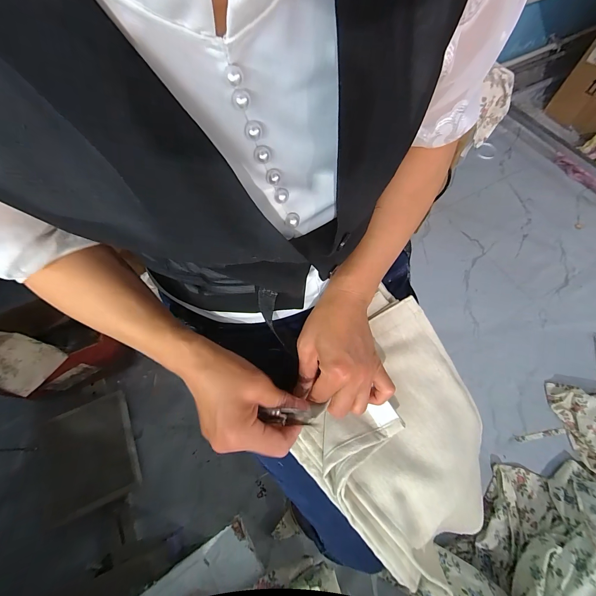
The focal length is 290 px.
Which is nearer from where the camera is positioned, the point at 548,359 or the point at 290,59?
the point at 290,59

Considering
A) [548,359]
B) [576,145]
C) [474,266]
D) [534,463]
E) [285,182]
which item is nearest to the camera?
[285,182]

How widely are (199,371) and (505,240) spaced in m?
1.201

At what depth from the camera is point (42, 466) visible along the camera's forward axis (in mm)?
752

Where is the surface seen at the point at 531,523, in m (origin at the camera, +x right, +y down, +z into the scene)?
(0.556, 0.538, 0.666)

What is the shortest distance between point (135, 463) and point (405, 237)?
0.853 m

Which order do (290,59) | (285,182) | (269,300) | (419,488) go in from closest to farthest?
(290,59) < (285,182) < (269,300) < (419,488)

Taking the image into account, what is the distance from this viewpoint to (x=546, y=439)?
759mm

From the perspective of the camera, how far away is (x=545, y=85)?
1.289 meters

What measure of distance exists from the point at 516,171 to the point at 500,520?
1.235m

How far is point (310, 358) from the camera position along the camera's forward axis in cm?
29.7

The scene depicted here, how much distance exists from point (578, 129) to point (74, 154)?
1.724 metres

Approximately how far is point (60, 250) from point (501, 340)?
1.070 metres

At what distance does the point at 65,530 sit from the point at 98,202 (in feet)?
2.951

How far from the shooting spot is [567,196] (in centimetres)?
108.4

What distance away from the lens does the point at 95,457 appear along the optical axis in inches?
29.59

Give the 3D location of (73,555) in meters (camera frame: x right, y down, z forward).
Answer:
(-0.517, 0.595, 0.666)

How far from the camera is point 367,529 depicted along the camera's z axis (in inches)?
11.69

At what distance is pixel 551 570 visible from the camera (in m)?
0.561

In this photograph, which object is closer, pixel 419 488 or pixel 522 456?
pixel 419 488

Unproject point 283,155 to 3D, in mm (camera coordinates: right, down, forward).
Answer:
(-9, -88, 180)

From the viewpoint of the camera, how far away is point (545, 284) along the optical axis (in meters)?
0.948
